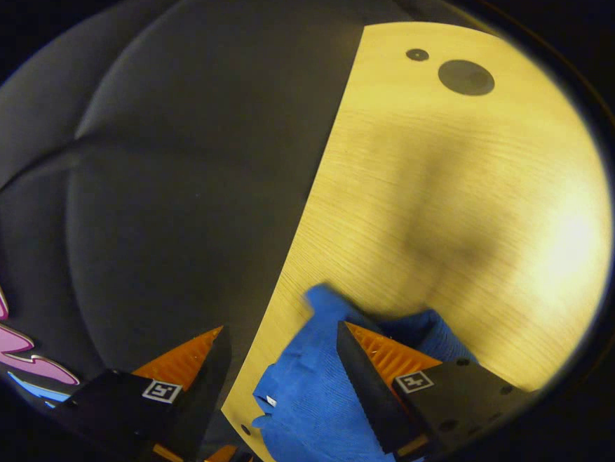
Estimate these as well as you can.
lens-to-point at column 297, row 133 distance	21.9 cm
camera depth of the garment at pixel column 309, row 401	19.9 cm
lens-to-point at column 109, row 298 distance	14.6 cm
